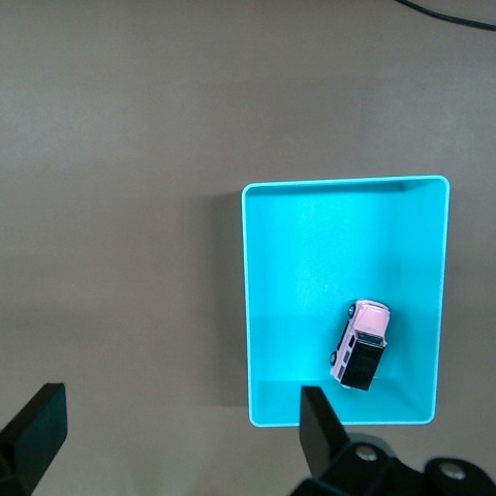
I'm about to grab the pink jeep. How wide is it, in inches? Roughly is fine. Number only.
2
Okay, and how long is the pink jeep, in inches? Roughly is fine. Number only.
5
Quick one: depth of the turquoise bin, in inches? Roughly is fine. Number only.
23
